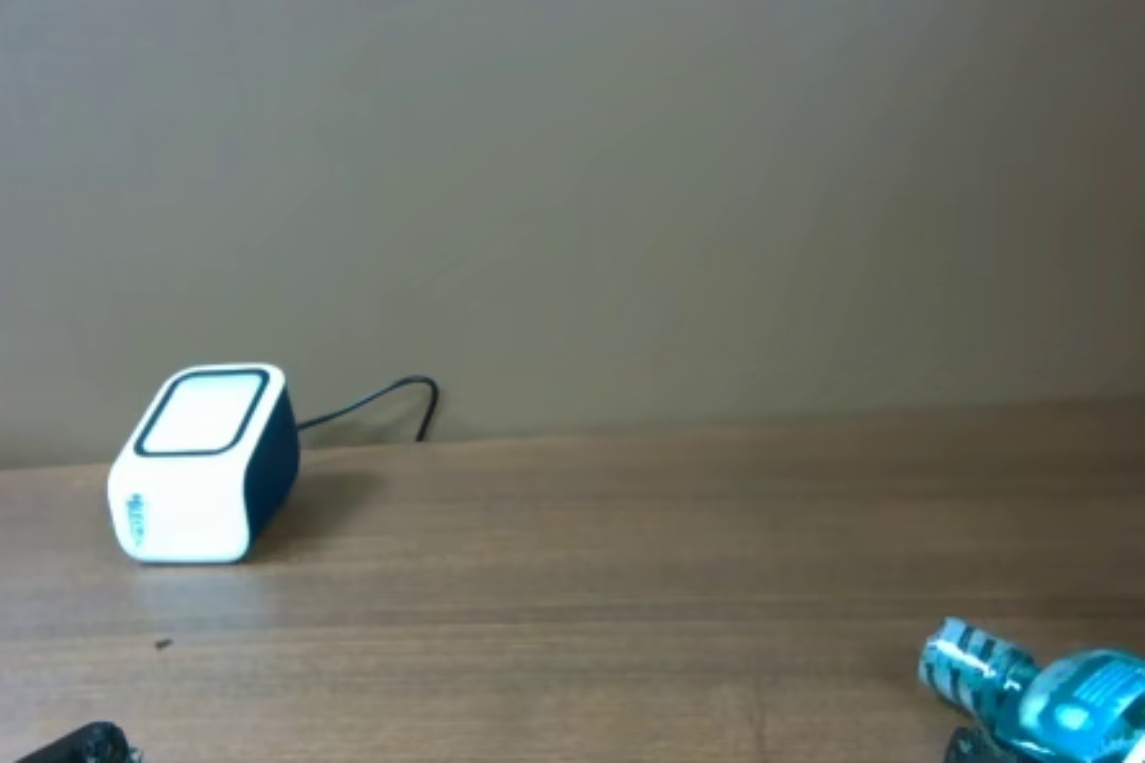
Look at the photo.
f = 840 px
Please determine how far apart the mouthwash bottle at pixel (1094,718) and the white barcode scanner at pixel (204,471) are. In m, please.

around 0.443 m

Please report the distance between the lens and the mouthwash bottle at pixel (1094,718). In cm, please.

around 27.7 cm

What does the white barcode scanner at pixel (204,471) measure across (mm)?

around 109 mm

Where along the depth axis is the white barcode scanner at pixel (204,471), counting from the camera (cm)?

around 48.7 cm

